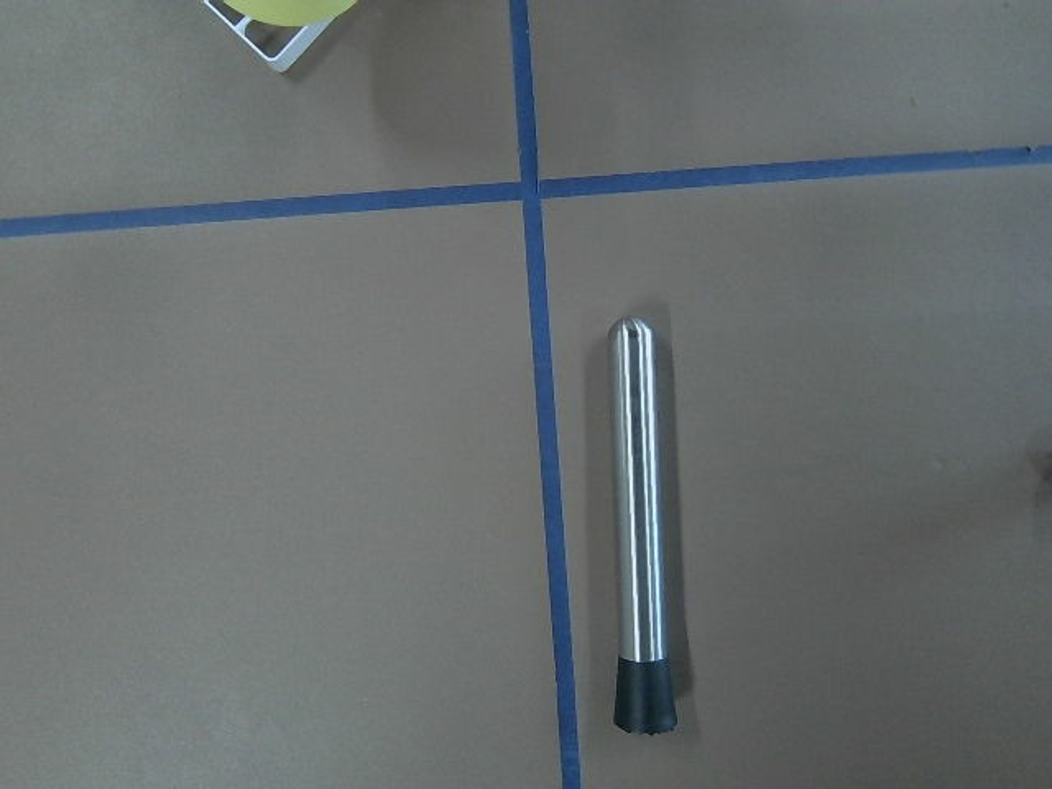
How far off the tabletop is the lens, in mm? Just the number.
407

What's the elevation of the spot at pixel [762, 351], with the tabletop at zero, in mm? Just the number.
0

